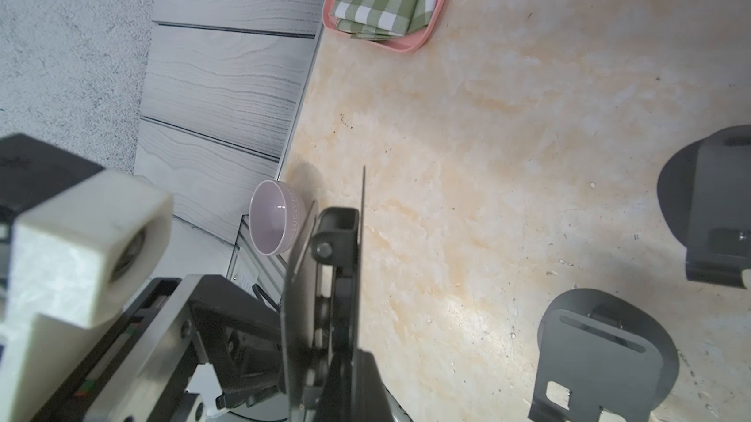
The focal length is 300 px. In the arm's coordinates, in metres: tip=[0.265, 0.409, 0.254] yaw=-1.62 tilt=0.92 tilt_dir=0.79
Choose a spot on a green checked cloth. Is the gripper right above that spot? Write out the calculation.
Green checked cloth: at (388, 6)
Where the gripper would land: (543, 273)
Error right in the picture ~ -0.149 m
Error up in the picture ~ 0.294 m
Picture right, in the arm's axes = (cos(yaw), sin(yaw)) = (cos(-1.62), sin(-1.62)) = (-0.049, -0.999)
Picture up, in the arm's axes = (-sin(yaw), cos(yaw)) = (0.999, -0.049)
Move = error right * picture right + error up * picture up = -0.149 * (-0.049, -0.999) + 0.294 * (0.999, -0.049) = (0.301, 0.134) m
Target = tip + move = (0.265, 0.409) + (0.301, 0.134) = (0.566, 0.543) m
Distance to move = sqrt(0.301**2 + 0.134**2) = 0.329 m
Lined up (within 0.02 m)? 0.329 >= 0.02, so no
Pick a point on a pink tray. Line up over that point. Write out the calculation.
Pink tray: at (406, 42)
Where the gripper would land: (543, 273)
Error right in the picture ~ -0.135 m
Error up in the picture ~ 0.252 m
Picture right, in the arm's axes = (cos(yaw), sin(yaw)) = (cos(-1.62), sin(-1.62)) = (-0.049, -0.999)
Picture up, in the arm's axes = (-sin(yaw), cos(yaw)) = (0.999, -0.049)
Move = error right * picture right + error up * picture up = -0.135 * (-0.049, -0.999) + 0.252 * (0.999, -0.049) = (0.258, 0.123) m
Target = tip + move = (0.265, 0.409) + (0.258, 0.123) = (0.523, 0.532) m
Distance to move = sqrt(0.258**2 + 0.123**2) = 0.286 m
Already lined up (within 0.02 m)? 0.286 >= 0.02, so no
